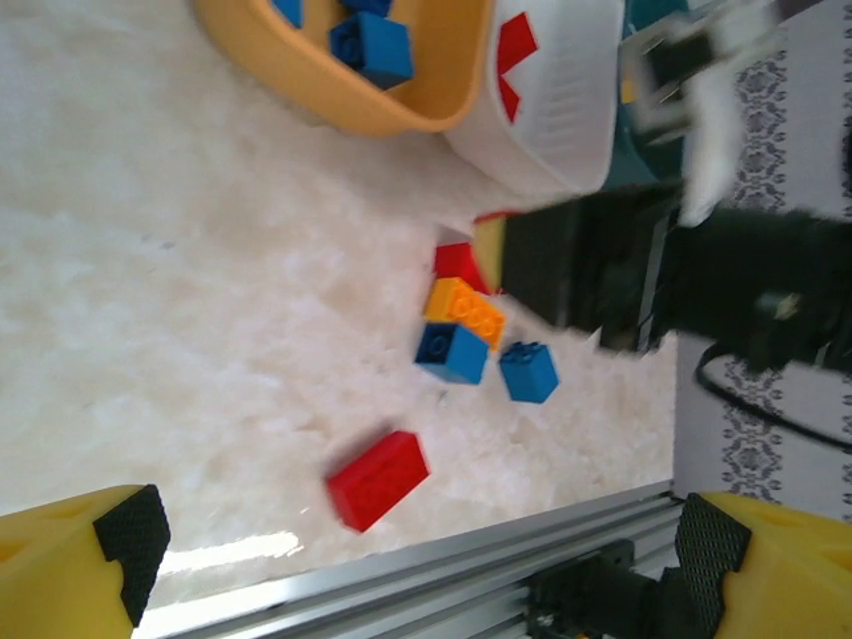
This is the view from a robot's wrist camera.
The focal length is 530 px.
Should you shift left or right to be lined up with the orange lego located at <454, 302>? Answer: right
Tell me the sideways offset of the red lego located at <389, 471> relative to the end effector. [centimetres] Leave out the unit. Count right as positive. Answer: -1.9
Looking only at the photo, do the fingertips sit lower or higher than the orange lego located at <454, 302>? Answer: lower
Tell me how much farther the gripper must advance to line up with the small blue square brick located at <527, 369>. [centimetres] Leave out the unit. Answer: 28.7
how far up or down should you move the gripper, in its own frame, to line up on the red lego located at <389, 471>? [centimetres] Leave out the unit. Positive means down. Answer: 15.2
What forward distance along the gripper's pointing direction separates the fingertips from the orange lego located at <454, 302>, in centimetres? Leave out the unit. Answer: 26.8
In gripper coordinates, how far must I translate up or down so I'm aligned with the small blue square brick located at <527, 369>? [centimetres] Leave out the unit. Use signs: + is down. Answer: 14.1
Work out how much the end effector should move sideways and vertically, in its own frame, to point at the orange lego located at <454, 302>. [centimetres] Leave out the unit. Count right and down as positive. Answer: (2.3, 7.6)
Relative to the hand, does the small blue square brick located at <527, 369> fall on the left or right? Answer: right
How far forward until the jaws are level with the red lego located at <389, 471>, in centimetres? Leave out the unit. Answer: 18.1
